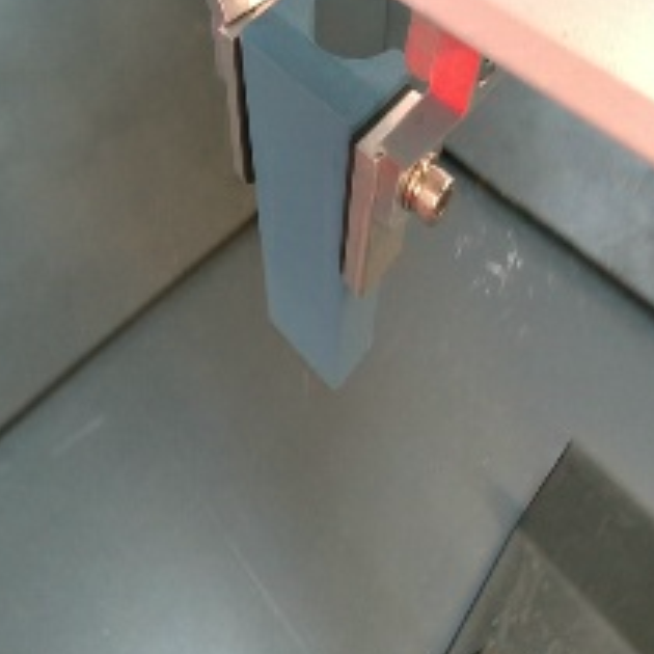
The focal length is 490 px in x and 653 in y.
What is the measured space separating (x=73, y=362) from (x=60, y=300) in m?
0.027

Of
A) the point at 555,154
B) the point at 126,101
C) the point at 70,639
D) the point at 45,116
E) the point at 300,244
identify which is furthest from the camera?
the point at 555,154

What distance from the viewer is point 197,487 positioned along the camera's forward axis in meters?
0.246

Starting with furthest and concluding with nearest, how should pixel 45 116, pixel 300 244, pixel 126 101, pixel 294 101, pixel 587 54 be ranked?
pixel 126 101, pixel 45 116, pixel 300 244, pixel 294 101, pixel 587 54

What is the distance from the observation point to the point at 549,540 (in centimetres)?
23.7

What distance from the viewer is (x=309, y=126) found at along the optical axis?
116mm

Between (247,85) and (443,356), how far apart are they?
199 mm

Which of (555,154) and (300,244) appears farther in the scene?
(555,154)

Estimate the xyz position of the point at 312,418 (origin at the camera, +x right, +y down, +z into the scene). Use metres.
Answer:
(-0.008, 0.037, 0.268)

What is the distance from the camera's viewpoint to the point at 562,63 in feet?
0.213

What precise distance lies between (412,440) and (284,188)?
0.160 metres

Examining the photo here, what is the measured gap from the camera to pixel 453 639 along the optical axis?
22.5cm

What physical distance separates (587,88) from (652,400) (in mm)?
276

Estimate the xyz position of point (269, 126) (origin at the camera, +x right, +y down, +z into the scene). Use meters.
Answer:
(-0.015, -0.040, 0.127)

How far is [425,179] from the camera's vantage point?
10.6 cm

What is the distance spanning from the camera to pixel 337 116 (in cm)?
10.7

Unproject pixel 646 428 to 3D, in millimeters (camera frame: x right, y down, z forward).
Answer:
(175, 41, 281)

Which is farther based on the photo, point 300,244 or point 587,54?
point 300,244

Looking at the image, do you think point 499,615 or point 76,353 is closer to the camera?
point 499,615

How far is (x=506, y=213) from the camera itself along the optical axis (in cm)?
34.9

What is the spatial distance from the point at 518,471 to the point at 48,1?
1.022 ft

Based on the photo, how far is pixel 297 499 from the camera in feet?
0.812

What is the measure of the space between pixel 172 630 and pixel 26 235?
0.167m
